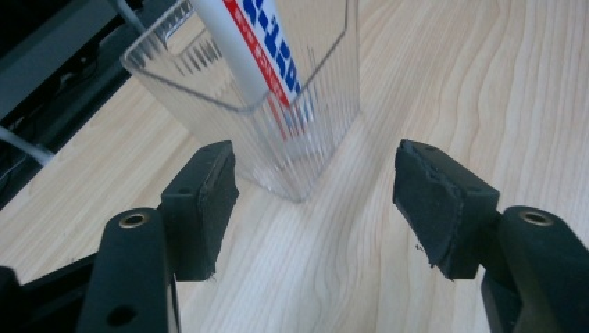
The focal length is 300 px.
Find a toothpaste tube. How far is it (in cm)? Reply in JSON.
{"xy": [242, 21], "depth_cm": 14.0}
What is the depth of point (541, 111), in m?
0.210
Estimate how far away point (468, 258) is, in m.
0.078
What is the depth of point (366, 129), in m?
0.238
